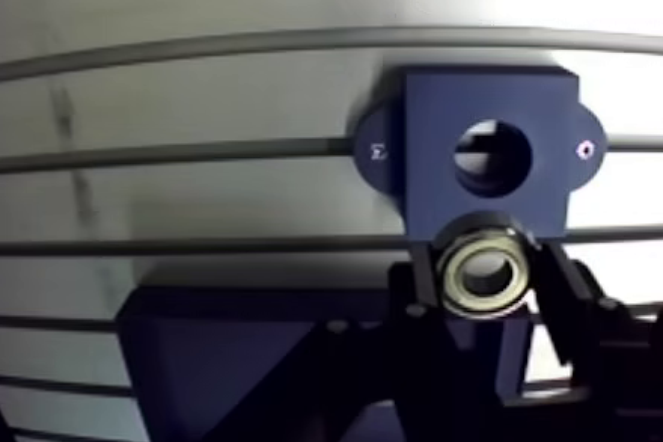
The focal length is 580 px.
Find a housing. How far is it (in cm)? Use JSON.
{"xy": [430, 118], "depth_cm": 23.8}
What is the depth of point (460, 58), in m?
0.251
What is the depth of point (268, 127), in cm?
26.0
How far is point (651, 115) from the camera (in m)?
0.263
